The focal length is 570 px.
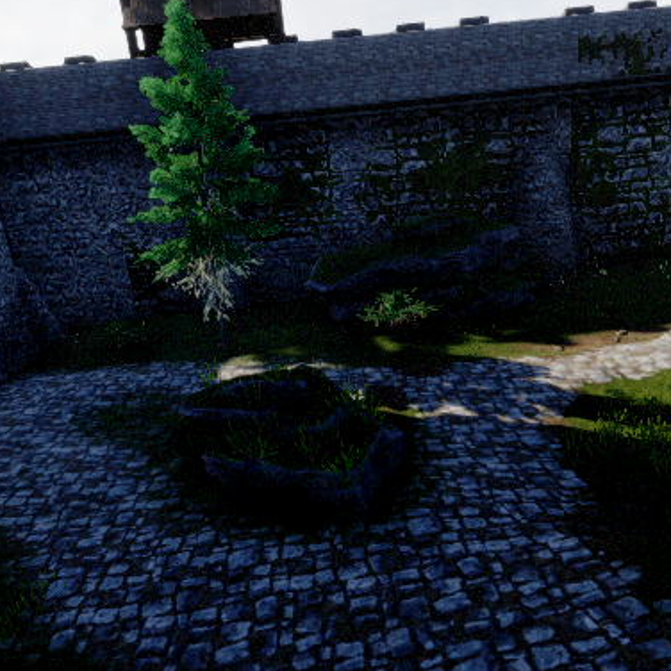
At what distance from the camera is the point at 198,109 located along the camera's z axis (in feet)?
56.1

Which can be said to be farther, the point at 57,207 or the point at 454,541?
the point at 57,207

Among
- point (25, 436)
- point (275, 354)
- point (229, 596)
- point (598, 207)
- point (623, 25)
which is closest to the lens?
point (229, 596)

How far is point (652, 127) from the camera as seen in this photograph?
24806 millimetres

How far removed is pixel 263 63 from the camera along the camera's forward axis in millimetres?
22753

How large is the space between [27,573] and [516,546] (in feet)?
24.8

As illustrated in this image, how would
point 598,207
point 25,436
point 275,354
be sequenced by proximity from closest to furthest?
1. point 25,436
2. point 275,354
3. point 598,207

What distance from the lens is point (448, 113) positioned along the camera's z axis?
23.8 meters

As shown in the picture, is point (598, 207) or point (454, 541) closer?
point (454, 541)

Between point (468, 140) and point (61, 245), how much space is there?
18.3 meters

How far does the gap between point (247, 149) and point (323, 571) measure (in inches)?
505

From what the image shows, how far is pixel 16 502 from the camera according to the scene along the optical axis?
11.2 meters

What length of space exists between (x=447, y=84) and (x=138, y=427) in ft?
59.7

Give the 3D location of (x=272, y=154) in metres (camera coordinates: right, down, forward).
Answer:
(-2.73, -7.78, 24.32)

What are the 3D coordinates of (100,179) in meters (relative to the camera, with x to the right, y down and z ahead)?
(-10.03, -6.70, 24.28)

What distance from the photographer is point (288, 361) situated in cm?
1724

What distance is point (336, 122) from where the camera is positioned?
24.1 m

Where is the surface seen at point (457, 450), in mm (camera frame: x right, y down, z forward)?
(2377, 2230, 11184)

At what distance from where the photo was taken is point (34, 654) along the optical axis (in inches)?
297

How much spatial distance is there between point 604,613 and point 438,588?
199cm

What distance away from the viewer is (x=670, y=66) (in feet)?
77.5

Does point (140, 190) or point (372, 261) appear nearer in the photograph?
point (372, 261)

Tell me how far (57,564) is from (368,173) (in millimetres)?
19791
